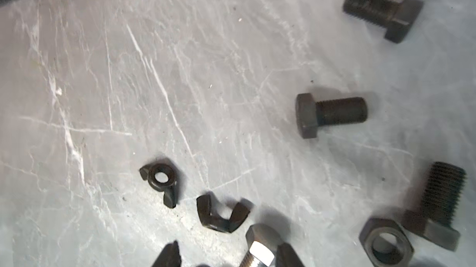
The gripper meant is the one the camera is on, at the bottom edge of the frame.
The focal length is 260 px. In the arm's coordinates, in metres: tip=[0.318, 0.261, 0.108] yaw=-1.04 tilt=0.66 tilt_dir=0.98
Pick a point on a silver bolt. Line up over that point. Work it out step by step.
Silver bolt: pixel (263, 238)
Where the gripper would land: (267, 200)
Offset right in the picture: about 0.000 m
Offset up in the picture: about -0.018 m
Picture right, in the arm's axes = (cos(yaw), sin(yaw)) = (cos(-1.04), sin(-1.04)) = (0.506, -0.862)
Picture up, in the arm's axes = (-sin(yaw), cos(yaw)) = (0.862, 0.506)
Move = offset right * picture right + offset up * picture up = 0.000 * (0.506, -0.862) + (-0.018) * (0.862, 0.506) = (-0.016, -0.009) m
Target = tip + move = (0.318, 0.261) + (-0.016, -0.009) = (0.302, 0.252) m
Length of the move = sqrt((-0.016)^2 + (-0.009)^2) = 0.018 m
Lined up already (within 0.02 m)? 0.018 < 0.02, so yes
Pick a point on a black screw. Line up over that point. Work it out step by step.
Black screw: pixel (395, 15)
Where the gripper would land: (267, 200)
Offset right in the picture: about 0.079 m
Offset up in the picture: about 0.105 m
Picture right, in the arm's axes = (cos(yaw), sin(yaw)) = (cos(-1.04), sin(-1.04)) = (0.506, -0.862)
Picture up, in the arm's axes = (-sin(yaw), cos(yaw)) = (0.862, 0.506)
Move = offset right * picture right + offset up * picture up = 0.079 * (0.506, -0.862) + 0.105 * (0.862, 0.506) = (0.130, -0.015) m
Target = tip + move = (0.318, 0.261) + (0.130, -0.015) = (0.448, 0.246) m
Length of the move = sqrt(0.130^2 + (-0.015)^2) = 0.131 m
Lined up already (within 0.02 m)? 0.131 >= 0.02, so no
